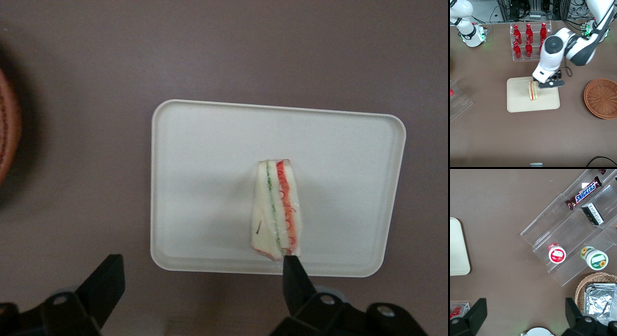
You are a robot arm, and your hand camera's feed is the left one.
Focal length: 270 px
<question>How far does the hand have to reach forward to get level with the sandwich near <277, 210>?</question>
<answer>20.8 cm from the fingertips.</answer>
<question>How far does the hand have to reach forward to get level with the tray near <203, 176>?</question>
<answer>25.8 cm from the fingertips.</answer>
<question>Tell me the horizontal and vertical moves to align the end effector with the tray near <203, 176>.</question>
<answer>2.1 cm to the left and 0.3 cm up in the gripper's own frame.</answer>
<question>Is the sandwich near <277, 210> further left than the gripper is? Reply YES or NO.</question>
<answer>NO.</answer>
